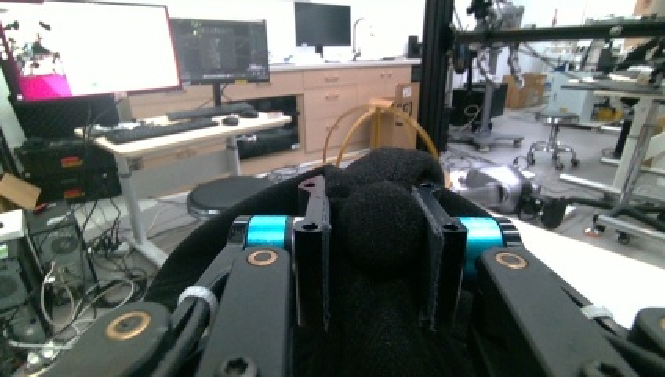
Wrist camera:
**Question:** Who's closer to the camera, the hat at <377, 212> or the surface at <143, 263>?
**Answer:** hat at <377, 212>

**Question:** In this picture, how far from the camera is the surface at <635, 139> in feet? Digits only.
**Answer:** 6.7

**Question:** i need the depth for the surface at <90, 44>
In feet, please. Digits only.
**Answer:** 4.3

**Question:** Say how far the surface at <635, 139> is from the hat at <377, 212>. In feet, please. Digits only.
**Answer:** 8.8

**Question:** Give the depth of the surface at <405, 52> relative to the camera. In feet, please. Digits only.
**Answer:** 12.8

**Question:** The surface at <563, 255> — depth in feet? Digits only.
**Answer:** 1.8

